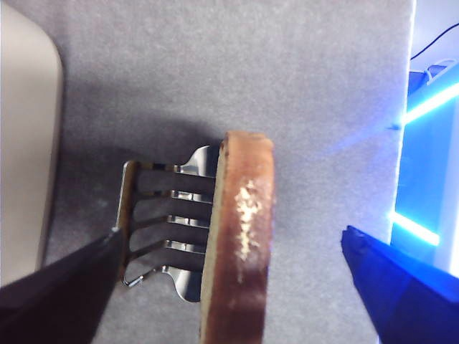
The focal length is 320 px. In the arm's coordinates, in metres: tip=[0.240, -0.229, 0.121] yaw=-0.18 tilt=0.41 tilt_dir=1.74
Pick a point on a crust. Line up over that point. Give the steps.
Crust: pixel (244, 228)
Spot straight below the gripper: (257, 212)
Offset right in the picture ~ 0.009 m, ignoring height (the point only appears left of the landing spot because of the viewpoint)
Offset up in the picture ~ 0.010 m, ignoring height (the point only appears below the landing spot because of the viewpoint)
Picture right, in the arm's axes = (cos(yaw), sin(yaw)) = (cos(-0.18), sin(-0.18)) = (0.984, -0.179)
Picture up, in the arm's axes = (-sin(yaw), cos(yaw)) = (0.179, 0.984)
Move = offset right * picture right + offset up * picture up = 0.009 * (0.984, -0.179) + 0.010 * (0.179, 0.984) = (0.011, 0.008) m
New position = tip + move = (0.240, -0.229) + (0.011, 0.008) = (0.251, -0.221) m
Distance to move = sqrt(0.011**2 + 0.008**2) = 0.014 m
Lined up before moving (within 0.02 m)? 0.014 < 0.02, so yes
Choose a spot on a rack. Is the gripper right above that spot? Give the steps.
Rack: pixel (164, 223)
Spot straight below the gripper: (257, 212)
Offset right in the picture ~ -0.070 m
Offset up in the picture ~ -0.008 m
Picture right, in the arm's axes = (cos(yaw), sin(yaw)) = (cos(-0.18), sin(-0.18)) = (0.984, -0.179)
Picture up, in the arm's axes = (-sin(yaw), cos(yaw)) = (0.179, 0.984)
Move = offset right * picture right + offset up * picture up = -0.070 * (0.984, -0.179) + (-0.008) * (0.179, 0.984) = (-0.070, 0.005) m
New position = tip + move = (0.240, -0.229) + (-0.070, 0.005) = (0.170, -0.224) m
Distance to move = sqrt((-0.070)**2 + 0.005**2) = 0.070 m
Lined up (within 0.02 m)? 0.070 >= 0.02, so no
